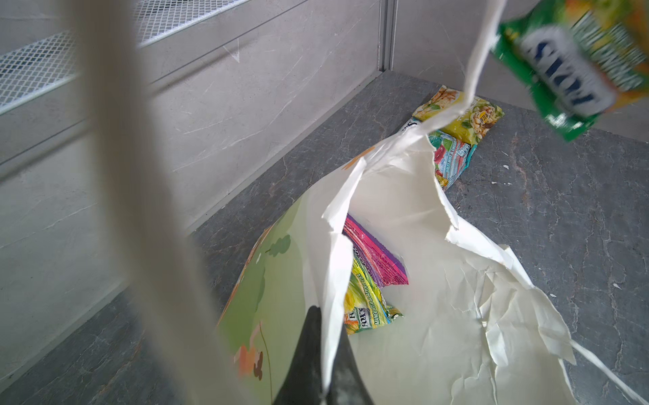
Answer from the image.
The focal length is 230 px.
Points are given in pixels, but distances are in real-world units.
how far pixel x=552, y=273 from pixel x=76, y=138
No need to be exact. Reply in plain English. Roughly 66 centimetres.
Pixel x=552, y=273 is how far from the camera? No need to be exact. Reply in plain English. The camera is 31 centimetres from pixel x=552, y=273.
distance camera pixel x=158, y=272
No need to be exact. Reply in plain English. 40 centimetres or so.
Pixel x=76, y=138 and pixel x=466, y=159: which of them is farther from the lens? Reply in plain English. It would be pixel x=466, y=159.
